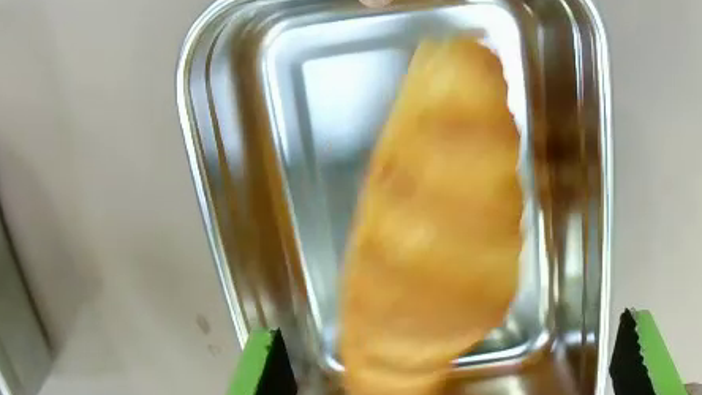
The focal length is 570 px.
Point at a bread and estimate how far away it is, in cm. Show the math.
Pixel: (432, 225)
Edge pixels: (356, 213), (520, 256)
Apparent span = sqrt((520 - 356)**2 + (256 - 213)**2) = 170 px
Actual span ~ 5.3 cm
Distance from the camera = focal length * actual span / apparent span = 570 * 5.3 / 170 = 17.8 cm
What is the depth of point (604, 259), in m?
0.18
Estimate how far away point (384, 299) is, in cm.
17.3
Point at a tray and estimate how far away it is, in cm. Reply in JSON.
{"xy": [593, 112], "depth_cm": 16.7}
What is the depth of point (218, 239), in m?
0.18
